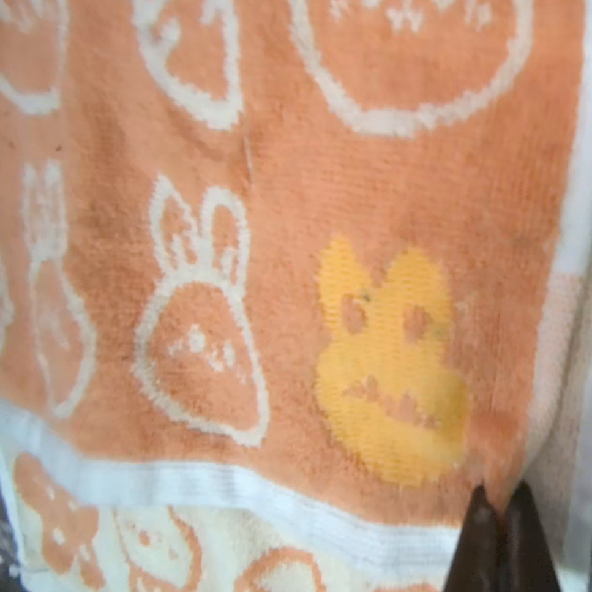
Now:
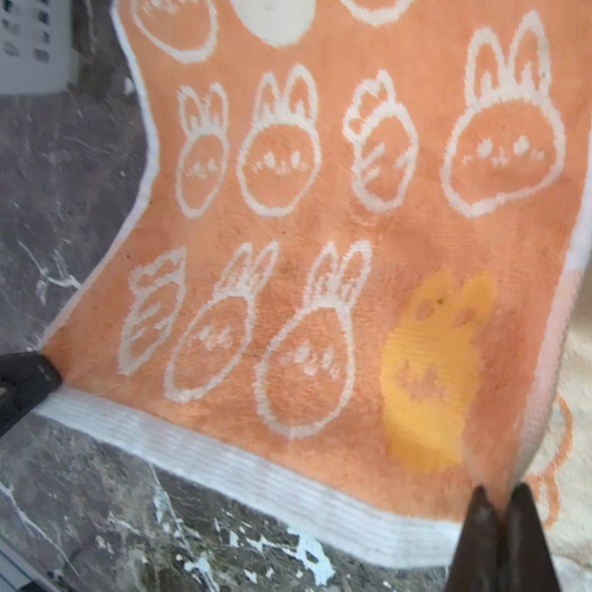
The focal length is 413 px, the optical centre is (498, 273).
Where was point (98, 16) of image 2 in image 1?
out of view
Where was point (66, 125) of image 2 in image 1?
out of view
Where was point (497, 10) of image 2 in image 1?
out of view
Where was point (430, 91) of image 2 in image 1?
out of view
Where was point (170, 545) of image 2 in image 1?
out of view
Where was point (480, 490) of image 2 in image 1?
on the gripper
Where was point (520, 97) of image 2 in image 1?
out of view
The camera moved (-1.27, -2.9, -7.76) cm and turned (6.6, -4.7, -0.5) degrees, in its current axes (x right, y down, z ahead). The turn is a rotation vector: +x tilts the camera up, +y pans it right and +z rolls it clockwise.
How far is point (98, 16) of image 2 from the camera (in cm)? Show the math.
Match in image 1: out of view, so can't triangulate
Depth ≈ 25.9 cm
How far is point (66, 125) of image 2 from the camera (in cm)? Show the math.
Match in image 1: out of view, so can't triangulate
Depth ≈ 28.9 cm
